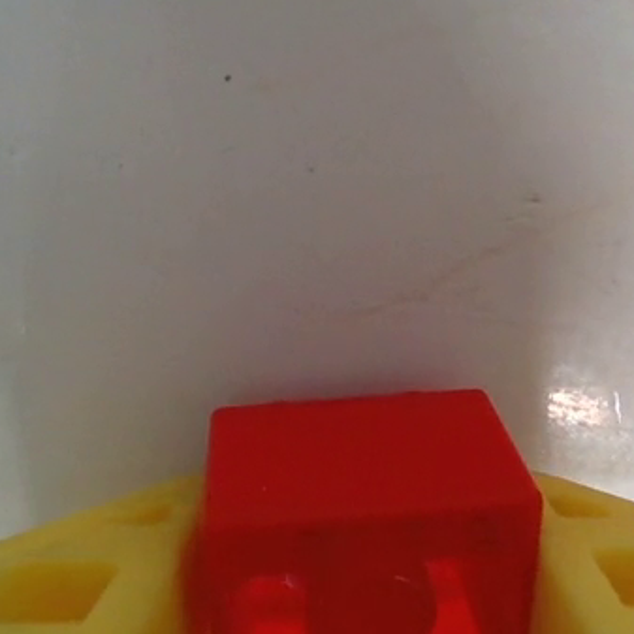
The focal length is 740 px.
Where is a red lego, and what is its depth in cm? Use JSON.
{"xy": [369, 544], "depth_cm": 6.8}
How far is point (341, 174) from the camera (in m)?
0.081
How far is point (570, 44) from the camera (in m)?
0.079
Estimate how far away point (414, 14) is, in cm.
7.6
